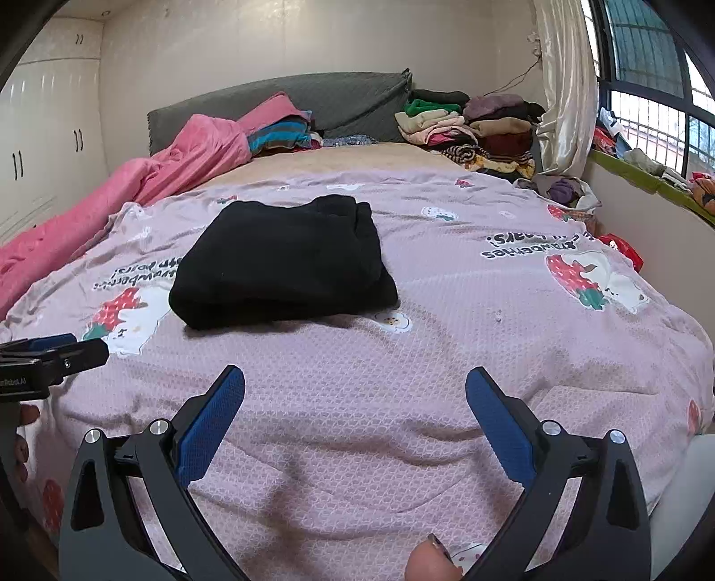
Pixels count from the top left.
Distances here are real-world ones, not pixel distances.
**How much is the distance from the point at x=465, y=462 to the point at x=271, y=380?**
Roughly 0.131 meters.

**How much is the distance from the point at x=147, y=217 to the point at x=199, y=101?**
Roughly 1.721 meters.

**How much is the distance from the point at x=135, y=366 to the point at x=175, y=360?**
Roughly 0.043 meters.

